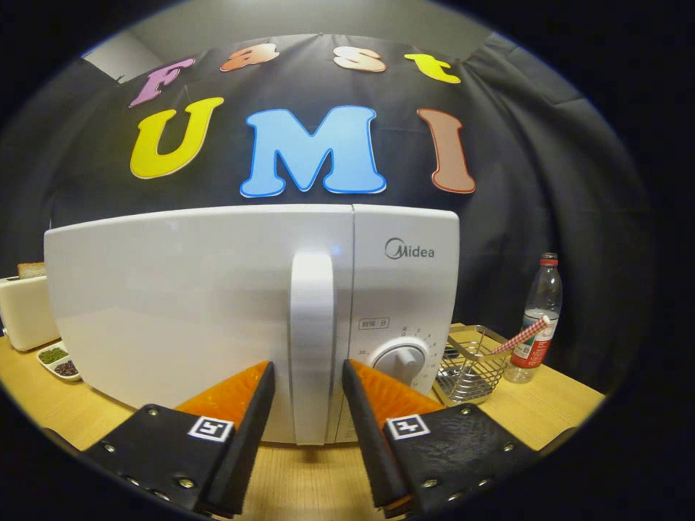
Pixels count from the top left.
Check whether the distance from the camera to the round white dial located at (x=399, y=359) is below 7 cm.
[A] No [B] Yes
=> A
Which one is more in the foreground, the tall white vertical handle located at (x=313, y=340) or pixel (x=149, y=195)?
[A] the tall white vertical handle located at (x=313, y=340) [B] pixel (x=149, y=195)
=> A
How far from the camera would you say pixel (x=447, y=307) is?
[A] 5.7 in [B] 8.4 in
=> A
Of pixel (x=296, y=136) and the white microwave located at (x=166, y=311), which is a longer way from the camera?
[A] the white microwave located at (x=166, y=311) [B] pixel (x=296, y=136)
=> B
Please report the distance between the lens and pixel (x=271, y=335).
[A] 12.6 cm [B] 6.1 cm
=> A
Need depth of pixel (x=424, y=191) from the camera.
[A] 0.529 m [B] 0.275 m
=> A
